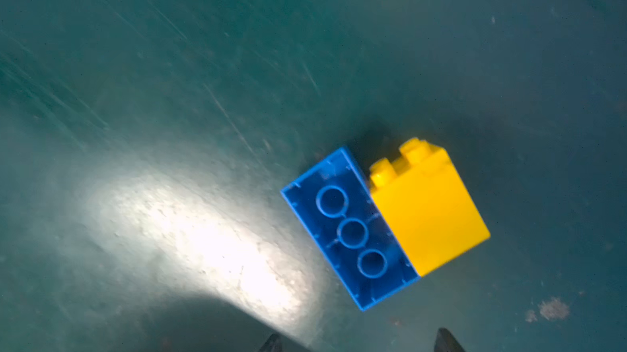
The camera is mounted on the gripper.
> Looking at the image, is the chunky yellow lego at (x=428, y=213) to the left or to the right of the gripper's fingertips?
right
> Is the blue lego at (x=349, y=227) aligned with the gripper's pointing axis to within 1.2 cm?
no
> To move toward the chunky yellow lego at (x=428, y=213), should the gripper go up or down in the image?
up
